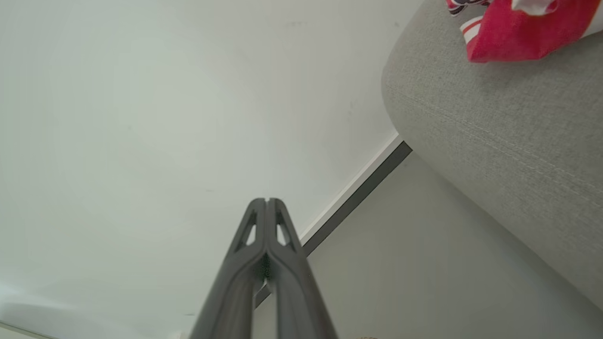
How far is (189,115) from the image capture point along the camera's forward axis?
2.099 ft

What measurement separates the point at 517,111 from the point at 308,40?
47.2cm

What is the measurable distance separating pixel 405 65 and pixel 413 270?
0.428 meters

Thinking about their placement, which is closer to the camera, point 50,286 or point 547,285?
point 547,285

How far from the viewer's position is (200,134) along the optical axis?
0.665 metres

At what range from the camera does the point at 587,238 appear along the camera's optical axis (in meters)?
0.189

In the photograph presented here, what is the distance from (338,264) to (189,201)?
43.7 cm

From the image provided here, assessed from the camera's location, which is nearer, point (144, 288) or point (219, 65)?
point (219, 65)

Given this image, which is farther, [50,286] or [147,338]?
[147,338]

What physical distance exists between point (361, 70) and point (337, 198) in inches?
13.17

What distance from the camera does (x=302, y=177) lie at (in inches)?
30.36

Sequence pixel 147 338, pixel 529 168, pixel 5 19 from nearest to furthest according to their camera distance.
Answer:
1. pixel 529 168
2. pixel 5 19
3. pixel 147 338

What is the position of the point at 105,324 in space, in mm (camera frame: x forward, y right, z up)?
(898, -679, -541)

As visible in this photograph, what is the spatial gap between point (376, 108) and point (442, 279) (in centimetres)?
39.6

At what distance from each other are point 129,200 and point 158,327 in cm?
54.1

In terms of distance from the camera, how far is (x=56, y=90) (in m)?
0.560

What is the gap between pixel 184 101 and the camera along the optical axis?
623 mm

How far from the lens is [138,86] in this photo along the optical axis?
0.590 m

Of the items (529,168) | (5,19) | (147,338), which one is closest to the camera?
(529,168)

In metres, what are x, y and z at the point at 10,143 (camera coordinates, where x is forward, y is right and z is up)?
(0.583, -0.662, 0.062)

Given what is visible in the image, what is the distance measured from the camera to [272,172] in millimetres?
746

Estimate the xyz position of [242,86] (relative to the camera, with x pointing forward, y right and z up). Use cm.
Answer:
(63.4, -13.0, 18.1)

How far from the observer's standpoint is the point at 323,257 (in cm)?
85.7
